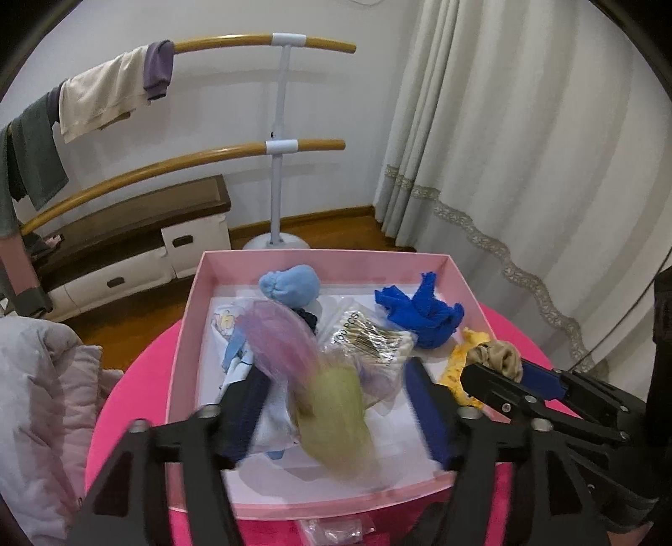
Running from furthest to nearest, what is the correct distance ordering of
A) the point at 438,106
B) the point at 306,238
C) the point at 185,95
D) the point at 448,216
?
the point at 306,238 → the point at 448,216 → the point at 438,106 → the point at 185,95

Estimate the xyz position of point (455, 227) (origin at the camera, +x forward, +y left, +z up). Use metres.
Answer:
(1.117, -0.579, 0.299)

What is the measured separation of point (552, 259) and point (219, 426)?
1076 millimetres

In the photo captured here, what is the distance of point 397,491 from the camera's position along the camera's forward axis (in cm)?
15.3

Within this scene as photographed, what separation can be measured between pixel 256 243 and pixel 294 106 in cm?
70.9

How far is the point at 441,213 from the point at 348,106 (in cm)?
69.6

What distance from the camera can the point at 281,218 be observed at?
4.681 feet

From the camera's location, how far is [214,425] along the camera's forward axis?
2.66 inches

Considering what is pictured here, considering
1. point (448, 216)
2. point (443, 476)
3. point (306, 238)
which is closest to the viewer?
point (443, 476)

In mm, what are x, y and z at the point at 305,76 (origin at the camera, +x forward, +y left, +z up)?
(852, 121, 934)

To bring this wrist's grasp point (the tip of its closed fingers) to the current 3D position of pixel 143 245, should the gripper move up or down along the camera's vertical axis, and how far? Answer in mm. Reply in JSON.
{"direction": "up", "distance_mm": 210}

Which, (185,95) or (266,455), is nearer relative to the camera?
(266,455)

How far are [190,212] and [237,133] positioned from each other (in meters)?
0.424

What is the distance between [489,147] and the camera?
2.673ft

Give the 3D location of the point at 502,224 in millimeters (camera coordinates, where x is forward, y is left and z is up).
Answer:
(898, -699, 274)

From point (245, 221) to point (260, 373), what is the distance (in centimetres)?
133.8

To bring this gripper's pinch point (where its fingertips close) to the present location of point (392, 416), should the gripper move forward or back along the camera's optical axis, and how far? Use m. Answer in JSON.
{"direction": "forward", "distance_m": 0.066}

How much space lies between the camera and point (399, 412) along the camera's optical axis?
0.655ft

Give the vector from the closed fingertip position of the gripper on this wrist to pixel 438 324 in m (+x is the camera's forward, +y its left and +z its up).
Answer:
(0.120, -0.108, 0.001)

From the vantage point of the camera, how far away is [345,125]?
113.2 cm

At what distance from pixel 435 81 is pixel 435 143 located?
32.6 centimetres

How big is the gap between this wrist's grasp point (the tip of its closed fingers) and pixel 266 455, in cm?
10.5

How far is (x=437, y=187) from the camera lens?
1157 mm

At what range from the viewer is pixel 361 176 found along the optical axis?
1427mm

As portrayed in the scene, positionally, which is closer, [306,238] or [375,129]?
[375,129]

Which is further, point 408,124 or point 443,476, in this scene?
point 408,124

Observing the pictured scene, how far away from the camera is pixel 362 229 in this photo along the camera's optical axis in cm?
164.7
